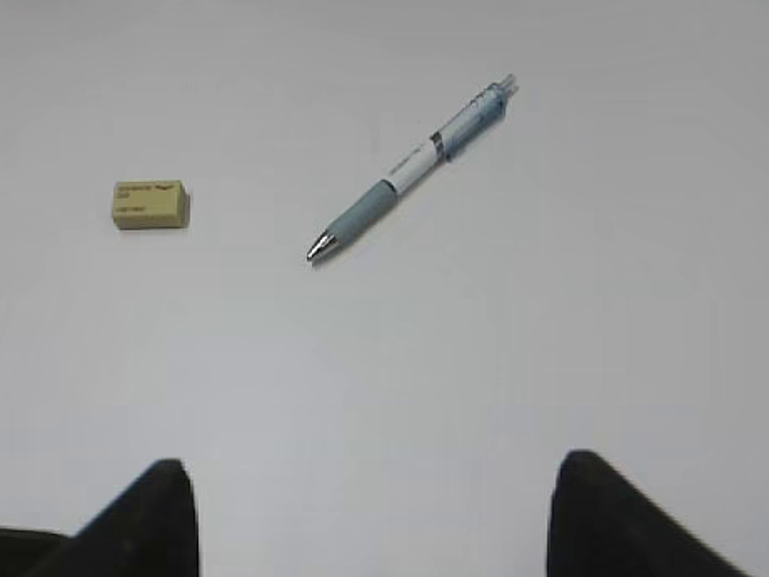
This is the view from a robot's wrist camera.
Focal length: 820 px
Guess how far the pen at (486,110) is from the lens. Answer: 0.406 m
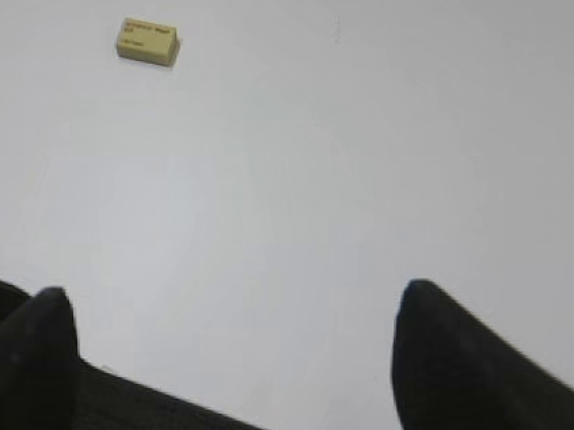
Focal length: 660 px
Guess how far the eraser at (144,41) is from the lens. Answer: 0.381 m
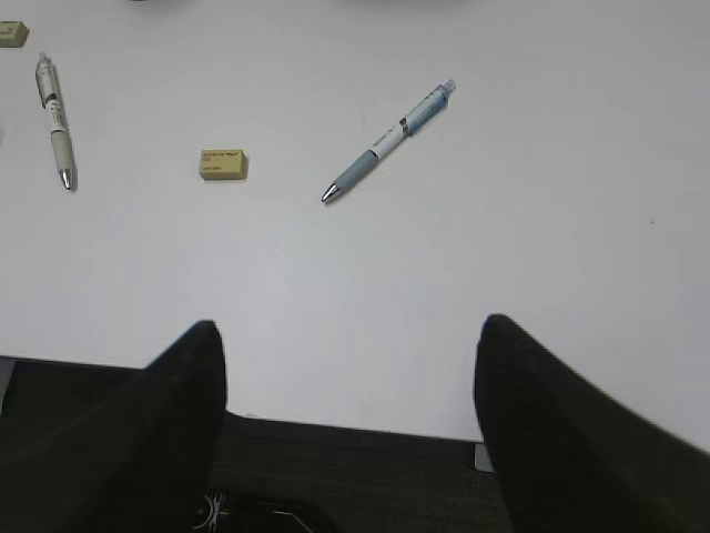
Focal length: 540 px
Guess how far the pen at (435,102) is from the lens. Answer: 0.424 m
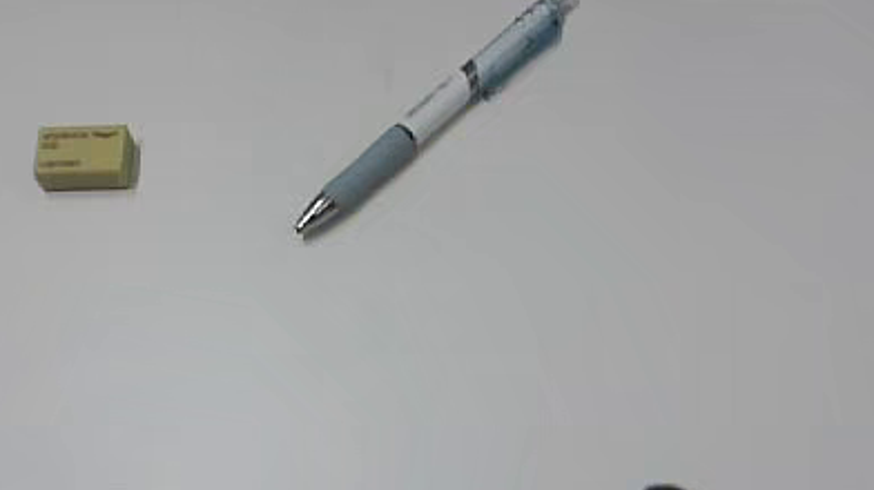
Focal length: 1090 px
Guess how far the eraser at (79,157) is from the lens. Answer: 0.387 m
